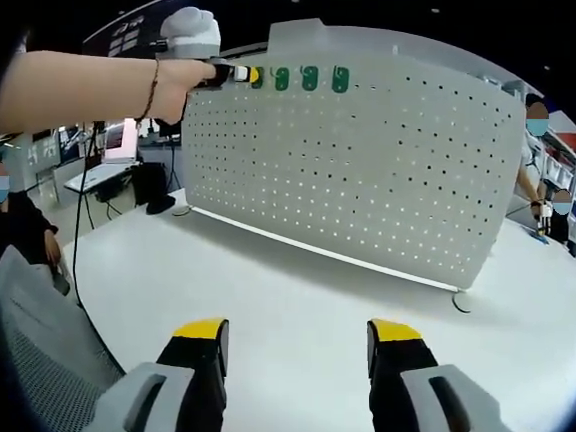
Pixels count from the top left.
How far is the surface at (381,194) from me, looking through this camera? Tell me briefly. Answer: The camera is separated from the surface at (381,194) by 0.312 m.
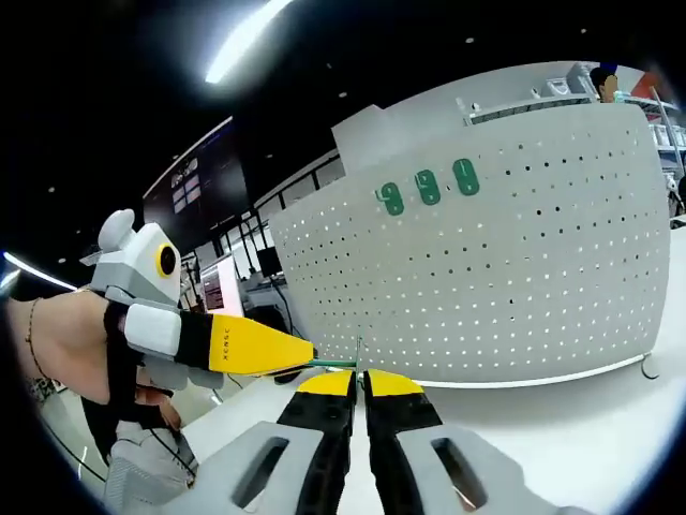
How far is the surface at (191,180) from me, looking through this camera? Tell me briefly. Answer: The camera is separated from the surface at (191,180) by 0.576 m.
